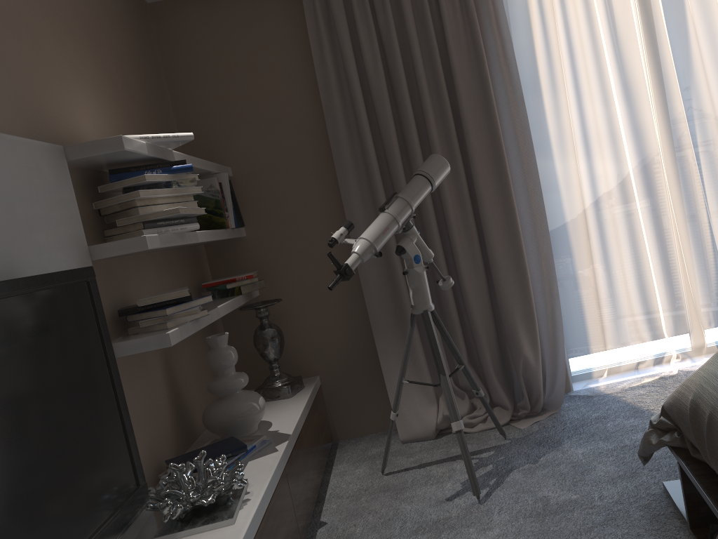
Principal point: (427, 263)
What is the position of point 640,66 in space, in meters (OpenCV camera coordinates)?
(1.13, -1.04, 3.27)

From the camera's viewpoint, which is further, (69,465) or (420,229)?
(420,229)

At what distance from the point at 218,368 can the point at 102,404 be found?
0.94 m

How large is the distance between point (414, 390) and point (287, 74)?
70.8 inches

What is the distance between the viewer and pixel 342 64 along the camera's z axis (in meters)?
3.23

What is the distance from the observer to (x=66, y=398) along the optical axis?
1467 millimetres

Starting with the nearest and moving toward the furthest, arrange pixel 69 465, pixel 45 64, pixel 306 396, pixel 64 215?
pixel 69 465 → pixel 64 215 → pixel 45 64 → pixel 306 396

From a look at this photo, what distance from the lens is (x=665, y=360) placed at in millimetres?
3420

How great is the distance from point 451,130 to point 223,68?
125 cm

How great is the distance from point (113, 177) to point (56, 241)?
39 cm

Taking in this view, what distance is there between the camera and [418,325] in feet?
10.9

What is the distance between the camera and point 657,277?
347cm

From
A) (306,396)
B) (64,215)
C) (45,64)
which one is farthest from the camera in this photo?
(306,396)

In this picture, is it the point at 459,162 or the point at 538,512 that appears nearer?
the point at 538,512

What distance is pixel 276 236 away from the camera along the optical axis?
3.34 m

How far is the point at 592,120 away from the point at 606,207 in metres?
0.47

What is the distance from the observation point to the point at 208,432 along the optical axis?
2743 millimetres

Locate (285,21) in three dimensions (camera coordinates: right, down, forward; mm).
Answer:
(-744, -1276, 3257)

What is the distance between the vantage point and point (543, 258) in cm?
327

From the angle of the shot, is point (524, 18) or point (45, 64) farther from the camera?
point (524, 18)

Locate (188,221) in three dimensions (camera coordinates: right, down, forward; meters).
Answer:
(-0.90, -0.16, 2.35)

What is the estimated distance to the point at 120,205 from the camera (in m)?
2.15

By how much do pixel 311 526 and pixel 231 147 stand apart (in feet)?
6.38
